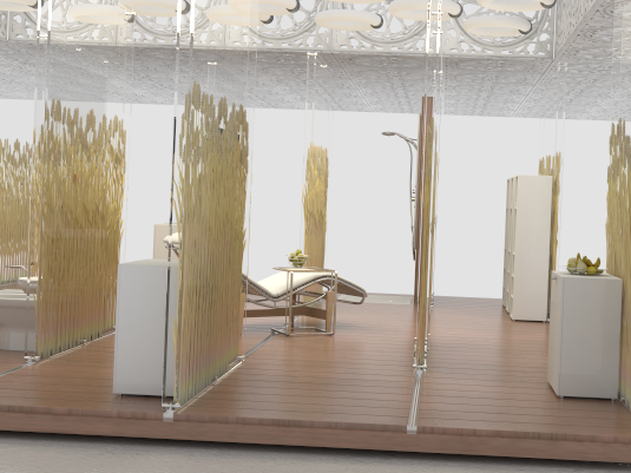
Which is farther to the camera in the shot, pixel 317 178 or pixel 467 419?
pixel 317 178

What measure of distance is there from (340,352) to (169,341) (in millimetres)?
2551

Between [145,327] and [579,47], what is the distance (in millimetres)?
6304

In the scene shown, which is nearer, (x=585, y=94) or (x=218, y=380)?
(x=218, y=380)

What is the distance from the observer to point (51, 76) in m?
6.90

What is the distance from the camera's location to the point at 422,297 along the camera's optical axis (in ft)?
23.3

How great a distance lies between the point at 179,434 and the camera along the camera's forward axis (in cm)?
540

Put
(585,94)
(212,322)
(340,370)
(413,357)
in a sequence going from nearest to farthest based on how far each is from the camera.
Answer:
(212,322) < (340,370) < (413,357) < (585,94)

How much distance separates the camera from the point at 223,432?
212 inches

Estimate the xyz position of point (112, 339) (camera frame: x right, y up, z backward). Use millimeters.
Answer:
(-1550, -785, -8185)

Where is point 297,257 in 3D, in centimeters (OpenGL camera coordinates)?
(-15, -18, -886)

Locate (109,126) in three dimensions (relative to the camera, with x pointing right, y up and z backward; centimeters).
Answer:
(-157, 84, -810)

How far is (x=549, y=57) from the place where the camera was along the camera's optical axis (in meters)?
11.4

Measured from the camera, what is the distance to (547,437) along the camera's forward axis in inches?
206

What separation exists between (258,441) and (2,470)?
122 centimetres

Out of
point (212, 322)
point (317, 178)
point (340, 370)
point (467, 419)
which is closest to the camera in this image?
point (467, 419)

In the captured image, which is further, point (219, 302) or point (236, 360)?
point (236, 360)

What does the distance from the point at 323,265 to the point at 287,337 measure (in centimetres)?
334

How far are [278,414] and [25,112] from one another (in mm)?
8422

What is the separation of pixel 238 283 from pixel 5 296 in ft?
6.26

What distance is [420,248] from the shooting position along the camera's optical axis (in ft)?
23.1

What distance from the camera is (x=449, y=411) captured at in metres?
5.72

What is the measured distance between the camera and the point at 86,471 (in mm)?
4921
